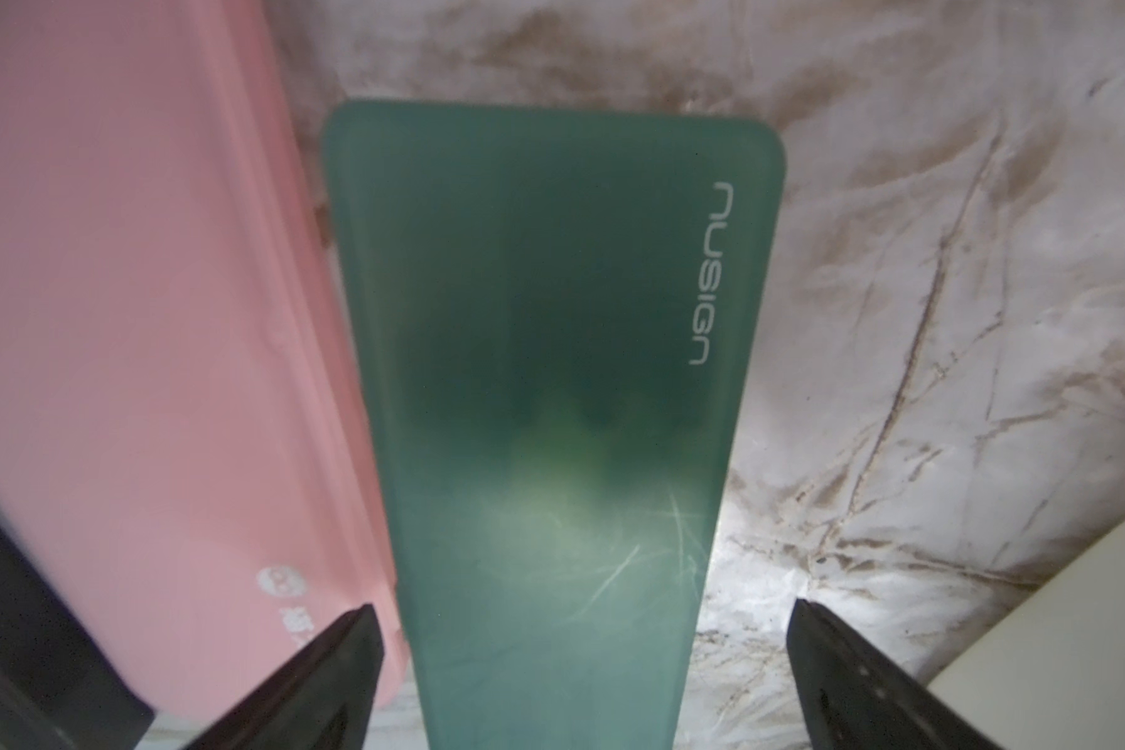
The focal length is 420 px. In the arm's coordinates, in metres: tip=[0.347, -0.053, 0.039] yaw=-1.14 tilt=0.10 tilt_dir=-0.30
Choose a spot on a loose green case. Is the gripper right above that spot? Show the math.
Loose green case: pixel (549, 324)
Going straight down, the gripper lands at: (584, 619)
Offset right in the image ≈ -0.005 m
Offset up in the image ≈ 0.065 m
Image right, in the arm's axes = (cos(yaw), sin(yaw)) = (cos(-1.14), sin(-1.14)) = (0.418, -0.909)
Image up, in the arm's axes = (-sin(yaw), cos(yaw)) = (0.909, 0.418)
Move = offset right × image right + offset up × image up = -0.005 × (0.418, -0.909) + 0.065 × (0.909, 0.418) = (0.057, 0.032) m
Target = tip + move = (0.347, -0.053) + (0.057, 0.032) = (0.404, -0.021) m
Length of the move = √(0.057² + 0.032²) = 0.065 m
Lined up (within 0.02 m)? 0.065 ≥ 0.02, so no
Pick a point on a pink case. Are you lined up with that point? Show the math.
Pink case: pixel (152, 324)
Going straight down, the gripper lands at: (584, 619)
Offset right in the image ≈ -0.076 m
Offset up in the image ≈ 0.065 m
Image right, in the arm's axes = (cos(yaw), sin(yaw)) = (cos(-1.14), sin(-1.14)) = (0.418, -0.909)
Image up, in the arm's axes = (-sin(yaw), cos(yaw)) = (0.909, 0.418)
Move = offset right × image right + offset up × image up = -0.076 × (0.418, -0.909) + 0.065 × (0.909, 0.418) = (0.027, 0.096) m
Target = tip + move = (0.347, -0.053) + (0.027, 0.096) = (0.374, 0.043) m
Length of the move = √(0.027² + 0.096²) = 0.100 m
Lined up (within 0.02 m)? 0.100 ≥ 0.02, so no
